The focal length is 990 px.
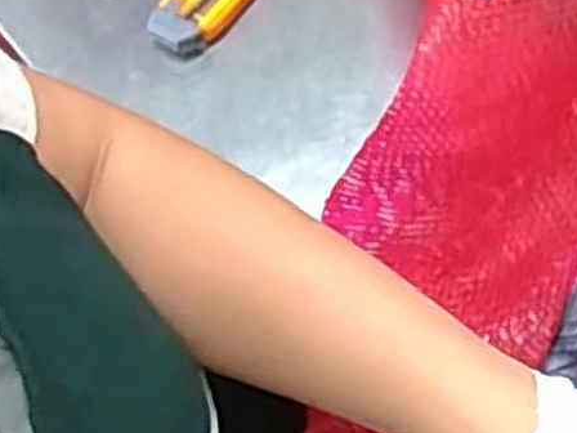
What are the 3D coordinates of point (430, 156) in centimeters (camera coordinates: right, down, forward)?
(6.8, -2.9, 46.6)

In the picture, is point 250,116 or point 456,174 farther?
point 250,116

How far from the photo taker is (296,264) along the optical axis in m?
0.39

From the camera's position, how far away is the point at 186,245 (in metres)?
0.39

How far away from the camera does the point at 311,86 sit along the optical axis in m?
0.60

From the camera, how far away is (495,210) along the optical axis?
0.47 metres

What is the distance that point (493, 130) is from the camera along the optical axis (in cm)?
46.0

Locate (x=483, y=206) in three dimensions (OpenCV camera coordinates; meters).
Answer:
(0.095, -0.005, 0.473)

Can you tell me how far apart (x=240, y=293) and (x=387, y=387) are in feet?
0.22

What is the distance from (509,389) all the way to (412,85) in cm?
15.3

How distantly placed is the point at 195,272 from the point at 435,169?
13.8 centimetres

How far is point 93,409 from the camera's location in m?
0.31

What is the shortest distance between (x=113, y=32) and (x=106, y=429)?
1.255 ft

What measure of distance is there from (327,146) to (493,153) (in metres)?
0.14

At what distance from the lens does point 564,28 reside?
0.45 meters

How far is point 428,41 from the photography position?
43.9cm

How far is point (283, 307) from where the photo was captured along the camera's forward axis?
0.38 metres

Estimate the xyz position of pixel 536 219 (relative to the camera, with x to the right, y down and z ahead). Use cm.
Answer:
(12.3, 0.2, 47.7)

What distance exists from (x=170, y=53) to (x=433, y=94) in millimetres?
223
